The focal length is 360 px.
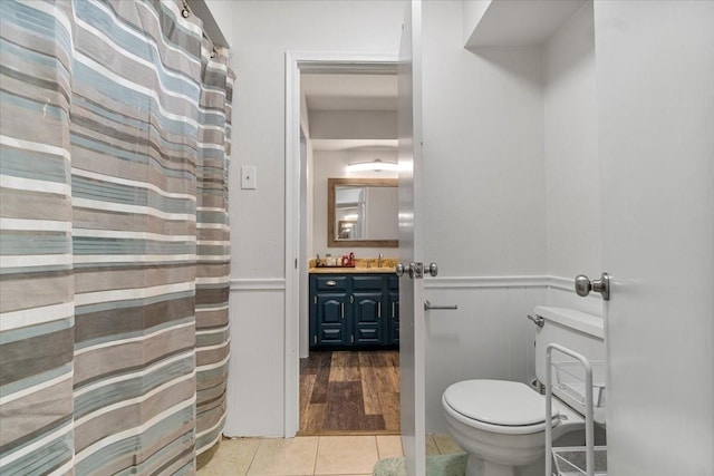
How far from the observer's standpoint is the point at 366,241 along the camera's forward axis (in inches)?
156

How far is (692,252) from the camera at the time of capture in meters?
0.62

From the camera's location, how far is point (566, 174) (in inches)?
69.2

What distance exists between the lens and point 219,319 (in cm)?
166

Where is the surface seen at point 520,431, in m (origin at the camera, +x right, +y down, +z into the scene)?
(0.56, 0.66, 1.22)

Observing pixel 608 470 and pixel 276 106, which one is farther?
pixel 276 106

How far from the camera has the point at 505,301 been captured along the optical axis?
192cm

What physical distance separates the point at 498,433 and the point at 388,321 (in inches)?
87.7

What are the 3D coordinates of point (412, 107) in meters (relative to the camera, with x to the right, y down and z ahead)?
(0.20, -0.47, 1.30)

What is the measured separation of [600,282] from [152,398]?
4.29 ft

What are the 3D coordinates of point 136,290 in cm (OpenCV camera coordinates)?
(-65, 15, 105)

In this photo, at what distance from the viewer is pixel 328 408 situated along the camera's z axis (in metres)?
2.21

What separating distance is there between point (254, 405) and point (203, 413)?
33 centimetres

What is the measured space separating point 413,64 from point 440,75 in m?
0.75

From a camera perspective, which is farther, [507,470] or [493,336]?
[493,336]

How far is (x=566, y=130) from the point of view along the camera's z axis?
1.75 metres

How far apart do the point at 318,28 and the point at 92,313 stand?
5.63ft

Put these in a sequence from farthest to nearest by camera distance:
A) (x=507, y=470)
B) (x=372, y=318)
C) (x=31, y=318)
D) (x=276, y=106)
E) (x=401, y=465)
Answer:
(x=372, y=318), (x=276, y=106), (x=401, y=465), (x=507, y=470), (x=31, y=318)

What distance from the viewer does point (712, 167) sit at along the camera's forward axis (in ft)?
1.90

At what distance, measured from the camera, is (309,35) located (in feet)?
6.27

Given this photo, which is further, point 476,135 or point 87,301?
point 476,135

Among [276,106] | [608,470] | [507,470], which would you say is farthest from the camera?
[276,106]

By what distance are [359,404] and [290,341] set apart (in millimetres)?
759
